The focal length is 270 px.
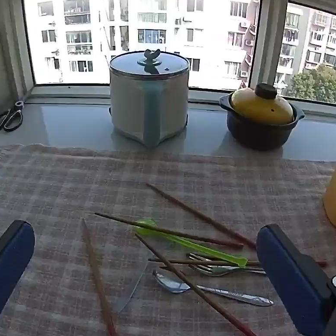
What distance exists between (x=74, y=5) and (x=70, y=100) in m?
0.266

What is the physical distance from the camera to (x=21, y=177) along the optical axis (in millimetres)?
448

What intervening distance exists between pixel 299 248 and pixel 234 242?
0.108 m

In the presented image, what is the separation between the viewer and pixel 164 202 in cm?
43.2

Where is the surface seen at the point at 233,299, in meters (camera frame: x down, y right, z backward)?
(0.170, 0.087, -0.309)

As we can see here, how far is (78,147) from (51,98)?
26.6cm

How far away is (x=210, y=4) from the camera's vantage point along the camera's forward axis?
0.564 metres

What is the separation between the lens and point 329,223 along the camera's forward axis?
0.404m

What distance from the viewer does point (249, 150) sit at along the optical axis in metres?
0.557

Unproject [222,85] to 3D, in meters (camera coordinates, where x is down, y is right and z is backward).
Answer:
(-0.227, 0.154, -0.711)

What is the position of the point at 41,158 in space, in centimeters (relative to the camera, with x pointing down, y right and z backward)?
(-1.7, -25.2, -49.5)

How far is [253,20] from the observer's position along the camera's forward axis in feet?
1.910

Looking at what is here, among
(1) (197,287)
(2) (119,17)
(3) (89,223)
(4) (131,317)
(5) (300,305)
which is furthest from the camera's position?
(2) (119,17)

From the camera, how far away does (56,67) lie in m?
0.683

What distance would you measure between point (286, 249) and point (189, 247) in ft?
0.916

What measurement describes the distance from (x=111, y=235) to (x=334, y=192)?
0.373 meters

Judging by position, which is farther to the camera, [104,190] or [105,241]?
[104,190]

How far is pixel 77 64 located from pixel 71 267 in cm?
56.3

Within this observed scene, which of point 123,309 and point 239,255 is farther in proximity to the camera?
point 239,255

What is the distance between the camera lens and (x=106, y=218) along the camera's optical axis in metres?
0.399

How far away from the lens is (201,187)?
0.462 meters

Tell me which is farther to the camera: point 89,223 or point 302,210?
point 302,210

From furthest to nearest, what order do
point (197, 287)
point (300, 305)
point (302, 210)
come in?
point (302, 210), point (197, 287), point (300, 305)
